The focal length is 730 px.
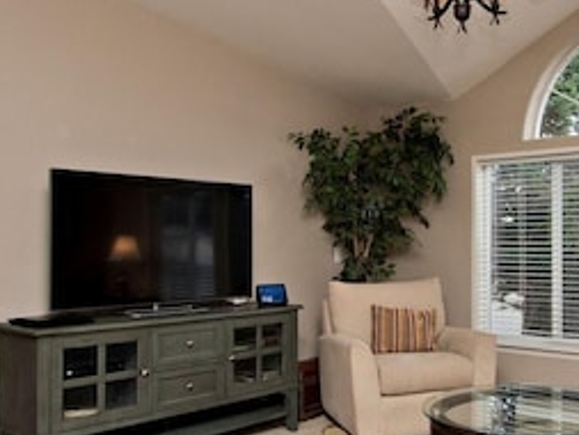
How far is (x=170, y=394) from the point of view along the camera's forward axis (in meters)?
4.15

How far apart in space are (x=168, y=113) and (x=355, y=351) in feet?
6.21

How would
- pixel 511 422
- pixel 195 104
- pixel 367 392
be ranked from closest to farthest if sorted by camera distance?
pixel 511 422 < pixel 367 392 < pixel 195 104

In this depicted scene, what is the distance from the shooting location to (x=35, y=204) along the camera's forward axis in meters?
4.20

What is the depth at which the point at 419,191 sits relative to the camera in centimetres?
529

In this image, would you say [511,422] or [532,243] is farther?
[532,243]

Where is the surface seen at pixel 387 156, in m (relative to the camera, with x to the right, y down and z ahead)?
(0.74, -0.44, 5.29)

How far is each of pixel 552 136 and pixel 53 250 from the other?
10.4 ft

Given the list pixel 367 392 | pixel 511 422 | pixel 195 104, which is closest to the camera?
pixel 511 422

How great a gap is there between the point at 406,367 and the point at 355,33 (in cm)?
209

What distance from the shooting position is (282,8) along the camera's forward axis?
4455 mm

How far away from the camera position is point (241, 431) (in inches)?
184

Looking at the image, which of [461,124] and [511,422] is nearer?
[511,422]

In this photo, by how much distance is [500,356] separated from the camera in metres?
5.02

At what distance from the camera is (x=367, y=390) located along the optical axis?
4187 mm

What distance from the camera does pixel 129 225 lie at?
436 cm

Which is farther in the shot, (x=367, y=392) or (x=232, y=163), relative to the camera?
(x=232, y=163)

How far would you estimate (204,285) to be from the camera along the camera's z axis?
185 inches

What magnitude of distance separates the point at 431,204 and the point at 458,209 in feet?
0.85

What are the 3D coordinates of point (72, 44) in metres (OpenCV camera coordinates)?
(-1.15, -0.95, 4.37)

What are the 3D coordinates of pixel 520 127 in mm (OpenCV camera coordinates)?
(1629, -639, 4928)

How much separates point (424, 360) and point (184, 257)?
1585 mm

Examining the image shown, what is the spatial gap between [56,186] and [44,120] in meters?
0.41
